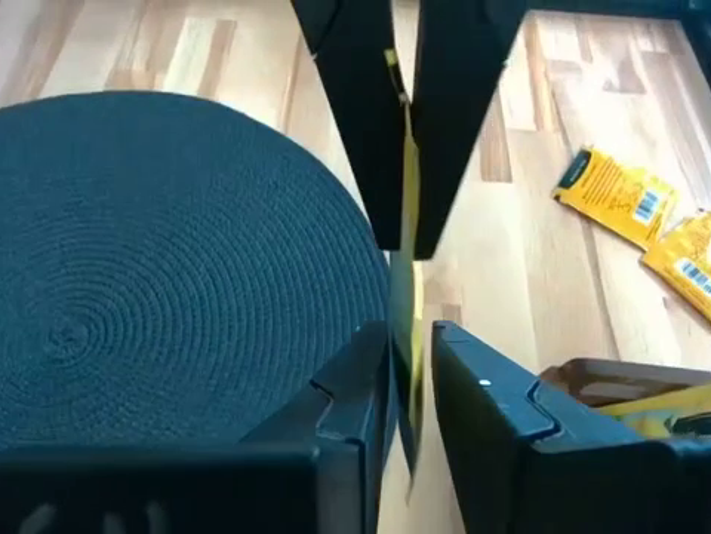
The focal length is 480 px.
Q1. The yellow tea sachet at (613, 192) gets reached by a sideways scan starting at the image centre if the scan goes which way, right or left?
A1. right

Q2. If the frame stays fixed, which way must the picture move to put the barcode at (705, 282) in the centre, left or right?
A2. left

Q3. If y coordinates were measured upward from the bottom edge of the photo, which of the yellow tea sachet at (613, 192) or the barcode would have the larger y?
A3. the yellow tea sachet

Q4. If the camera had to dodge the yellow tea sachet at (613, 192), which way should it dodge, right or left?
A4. left

